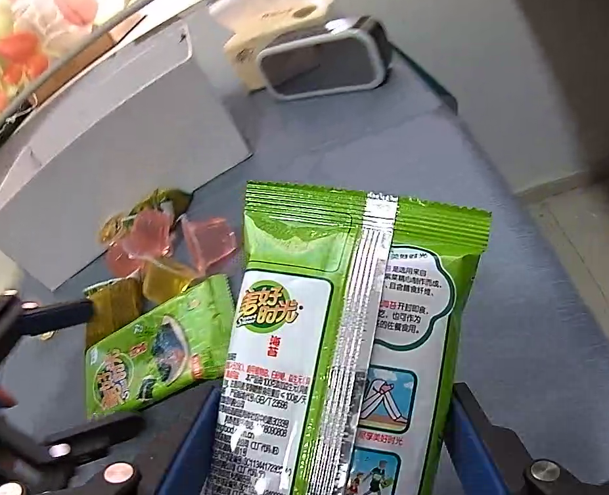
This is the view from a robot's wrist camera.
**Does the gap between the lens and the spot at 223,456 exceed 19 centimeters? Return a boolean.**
false

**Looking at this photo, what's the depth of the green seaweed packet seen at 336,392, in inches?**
3.8 inches

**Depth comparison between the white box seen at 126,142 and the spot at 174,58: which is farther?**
the spot at 174,58

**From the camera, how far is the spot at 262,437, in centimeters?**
9.3 centimeters

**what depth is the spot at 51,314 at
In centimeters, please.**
23.2 centimeters

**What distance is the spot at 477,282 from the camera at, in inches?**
8.3 inches

